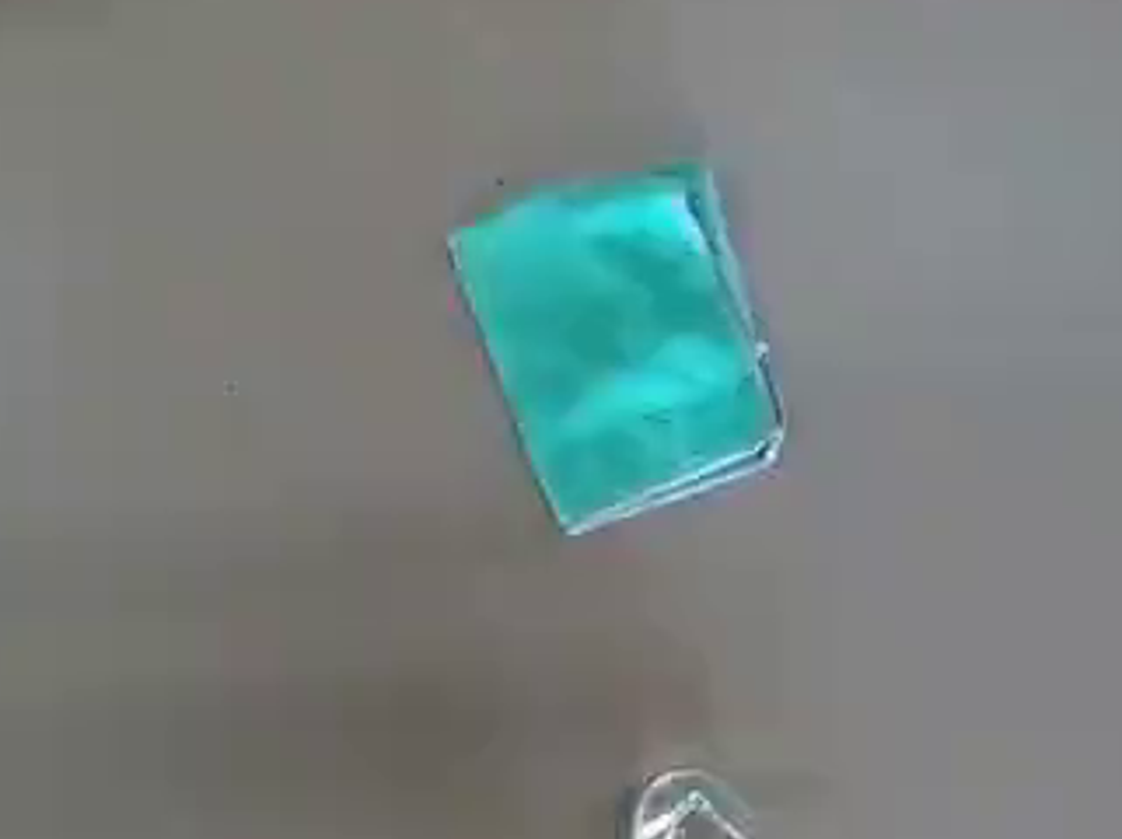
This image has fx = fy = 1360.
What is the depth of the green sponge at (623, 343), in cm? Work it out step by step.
Physical size ≈ 15.0 cm
Opposite edges: (570, 184), (676, 502)
Size in the image = √((676 − 570)² + (502 − 184)²) = 335 px
Distance = focal length × physical size ÷ size in the image = 1360 × 15.0 ÷ 335 = 60.9 cm
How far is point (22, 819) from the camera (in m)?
0.652
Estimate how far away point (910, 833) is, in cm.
63.4
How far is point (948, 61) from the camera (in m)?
0.598
